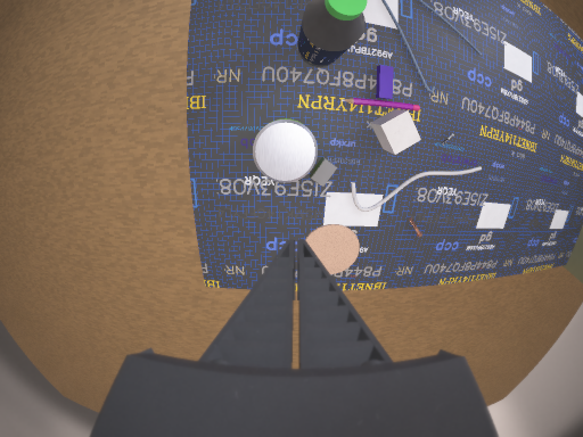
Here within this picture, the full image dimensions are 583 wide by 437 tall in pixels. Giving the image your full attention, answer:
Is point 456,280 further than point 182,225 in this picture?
No

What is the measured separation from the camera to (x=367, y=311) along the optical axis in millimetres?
1466

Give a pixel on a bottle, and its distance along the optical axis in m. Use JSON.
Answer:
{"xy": [329, 30], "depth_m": 0.172}

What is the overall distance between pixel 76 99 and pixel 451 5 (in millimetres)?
1533

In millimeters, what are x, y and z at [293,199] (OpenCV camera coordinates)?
(3, -28, 384)

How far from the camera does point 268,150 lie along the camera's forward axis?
0.318m

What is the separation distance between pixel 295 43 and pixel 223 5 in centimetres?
12.1

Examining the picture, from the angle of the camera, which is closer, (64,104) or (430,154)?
(430,154)

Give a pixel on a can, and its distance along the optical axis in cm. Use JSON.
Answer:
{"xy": [285, 150], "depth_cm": 31.8}

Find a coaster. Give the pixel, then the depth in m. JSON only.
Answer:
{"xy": [334, 246], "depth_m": 0.415}

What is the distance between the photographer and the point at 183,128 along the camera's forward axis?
1000 millimetres

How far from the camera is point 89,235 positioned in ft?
3.959

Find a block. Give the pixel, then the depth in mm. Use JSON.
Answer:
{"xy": [322, 171], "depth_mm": 345}

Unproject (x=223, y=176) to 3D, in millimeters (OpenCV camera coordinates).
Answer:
(-101, -62, 366)

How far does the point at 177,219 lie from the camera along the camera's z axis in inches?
46.41

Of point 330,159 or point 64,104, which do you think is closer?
point 330,159

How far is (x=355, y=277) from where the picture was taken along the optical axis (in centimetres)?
44.8

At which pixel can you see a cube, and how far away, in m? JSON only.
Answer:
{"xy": [395, 131], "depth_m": 0.299}

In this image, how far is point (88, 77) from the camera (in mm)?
847

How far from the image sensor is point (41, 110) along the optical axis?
34.29 inches

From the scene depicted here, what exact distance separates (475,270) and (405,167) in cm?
31.8

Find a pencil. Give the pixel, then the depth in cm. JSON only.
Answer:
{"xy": [383, 104], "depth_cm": 31.7}

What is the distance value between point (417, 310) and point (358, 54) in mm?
1647
